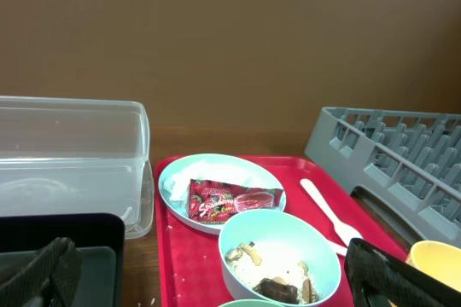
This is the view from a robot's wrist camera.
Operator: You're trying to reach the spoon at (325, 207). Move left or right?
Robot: right
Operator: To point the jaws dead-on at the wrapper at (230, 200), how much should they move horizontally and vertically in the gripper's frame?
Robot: 2.2 cm to the right and 14.6 cm down
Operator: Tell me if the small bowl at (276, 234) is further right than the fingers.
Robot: yes
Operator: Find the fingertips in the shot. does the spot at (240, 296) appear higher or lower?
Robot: lower
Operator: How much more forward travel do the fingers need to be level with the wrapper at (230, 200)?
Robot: 23.4 cm
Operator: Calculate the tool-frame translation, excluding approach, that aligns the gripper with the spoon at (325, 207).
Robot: 16.9 cm to the right and 18.3 cm down
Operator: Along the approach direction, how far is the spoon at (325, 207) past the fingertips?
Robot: 26.9 cm
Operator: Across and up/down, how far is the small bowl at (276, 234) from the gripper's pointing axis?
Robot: 7.4 cm to the right and 15.6 cm down
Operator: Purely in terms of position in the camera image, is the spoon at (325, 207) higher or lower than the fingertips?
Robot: higher
